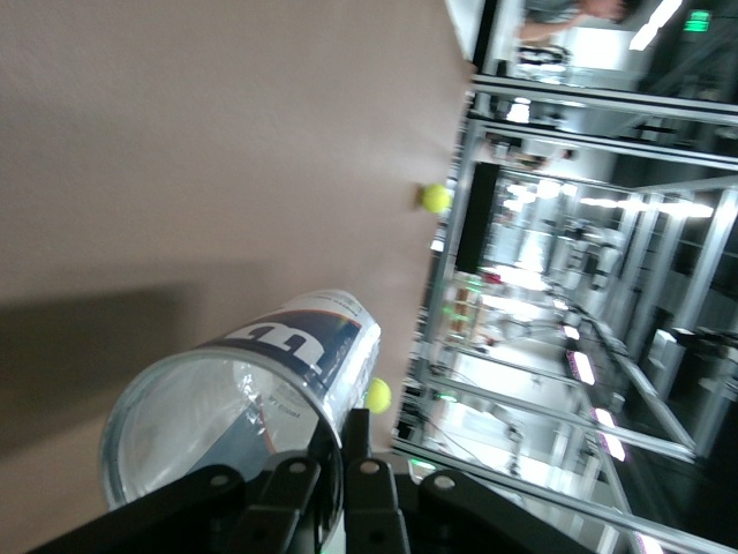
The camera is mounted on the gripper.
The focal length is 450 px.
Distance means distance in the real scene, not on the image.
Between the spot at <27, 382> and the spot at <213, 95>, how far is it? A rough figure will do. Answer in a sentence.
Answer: The spot at <27, 382> lies at a distance from the spot at <213, 95> of about 8 inches.
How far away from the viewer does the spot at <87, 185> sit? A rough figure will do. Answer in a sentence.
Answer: The image puts the spot at <87, 185> at a depth of 9 inches.
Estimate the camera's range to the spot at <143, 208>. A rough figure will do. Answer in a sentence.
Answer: The depth of the spot at <143, 208> is 10 inches.
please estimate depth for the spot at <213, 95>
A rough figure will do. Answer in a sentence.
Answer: In camera coordinates, the spot at <213, 95> has a depth of 12 inches.
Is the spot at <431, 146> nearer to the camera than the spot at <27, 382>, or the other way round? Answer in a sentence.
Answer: Of the two, the spot at <27, 382> and the spot at <431, 146>, the one nearest the camera is the spot at <27, 382>.
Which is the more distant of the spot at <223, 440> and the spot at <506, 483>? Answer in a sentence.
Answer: Checking the spot at <223, 440> against the spot at <506, 483>, the farther from the camera turns out to be the spot at <506, 483>.
